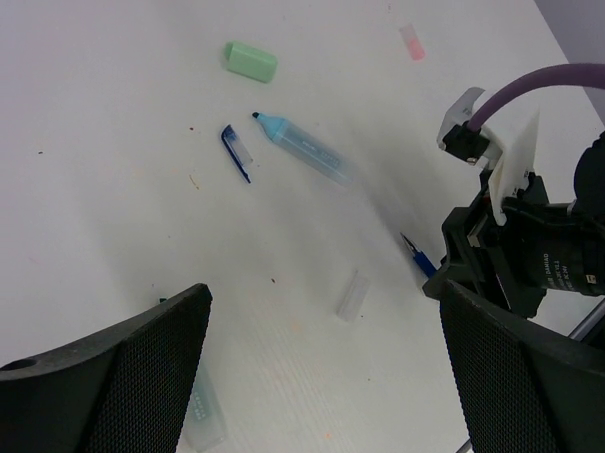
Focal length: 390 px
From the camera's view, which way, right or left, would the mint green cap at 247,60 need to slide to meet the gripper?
right
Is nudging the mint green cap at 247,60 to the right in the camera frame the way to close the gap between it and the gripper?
yes
